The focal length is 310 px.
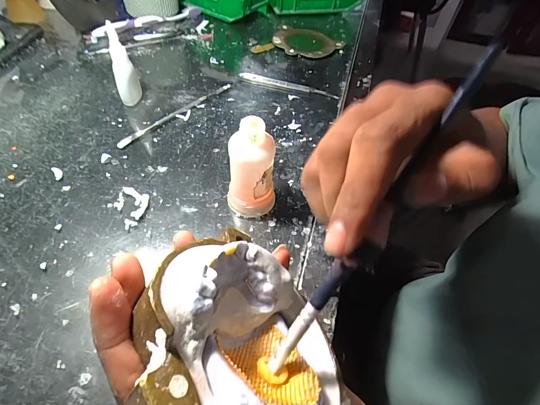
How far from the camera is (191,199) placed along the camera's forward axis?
293 millimetres

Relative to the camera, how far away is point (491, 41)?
201.4 centimetres

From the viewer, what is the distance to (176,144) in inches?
13.32

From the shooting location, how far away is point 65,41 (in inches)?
22.36

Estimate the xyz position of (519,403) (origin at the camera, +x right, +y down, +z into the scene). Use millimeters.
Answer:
(133, 107, 165)

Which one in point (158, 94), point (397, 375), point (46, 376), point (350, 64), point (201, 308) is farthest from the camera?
point (350, 64)

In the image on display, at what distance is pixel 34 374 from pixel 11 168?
0.675 feet

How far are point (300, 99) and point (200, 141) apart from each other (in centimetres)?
14.8

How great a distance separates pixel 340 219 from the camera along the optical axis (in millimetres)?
126

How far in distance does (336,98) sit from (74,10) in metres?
0.395

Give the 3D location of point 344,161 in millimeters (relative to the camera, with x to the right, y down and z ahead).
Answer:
(32, -18, 133)

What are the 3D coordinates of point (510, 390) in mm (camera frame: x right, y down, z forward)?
(135, 106, 174)

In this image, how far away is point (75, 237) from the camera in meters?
0.259

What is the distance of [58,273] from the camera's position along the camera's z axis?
0.788 feet

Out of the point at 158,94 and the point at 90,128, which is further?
the point at 158,94

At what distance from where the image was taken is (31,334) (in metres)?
0.212

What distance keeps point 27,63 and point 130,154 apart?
0.252 meters

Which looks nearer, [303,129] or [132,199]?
[132,199]

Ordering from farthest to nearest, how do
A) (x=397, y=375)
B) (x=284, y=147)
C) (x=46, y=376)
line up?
(x=284, y=147)
(x=397, y=375)
(x=46, y=376)

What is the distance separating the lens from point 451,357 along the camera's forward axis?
0.786 ft

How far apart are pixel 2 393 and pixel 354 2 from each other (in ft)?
2.297

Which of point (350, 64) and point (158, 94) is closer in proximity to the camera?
point (158, 94)

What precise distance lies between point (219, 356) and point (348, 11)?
0.647m
